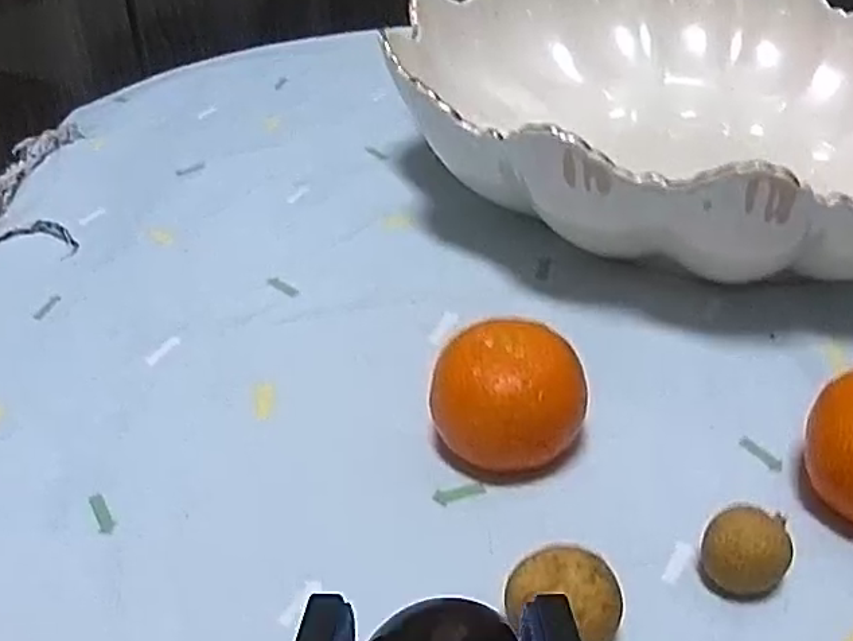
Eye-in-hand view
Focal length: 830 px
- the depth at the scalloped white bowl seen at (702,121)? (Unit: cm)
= 39.2
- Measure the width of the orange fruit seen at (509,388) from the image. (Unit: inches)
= 1.7
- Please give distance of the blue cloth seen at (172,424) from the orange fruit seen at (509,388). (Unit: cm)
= 10.8
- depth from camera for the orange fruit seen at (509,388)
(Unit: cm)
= 21.8
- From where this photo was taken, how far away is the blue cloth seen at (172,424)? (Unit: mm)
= 252
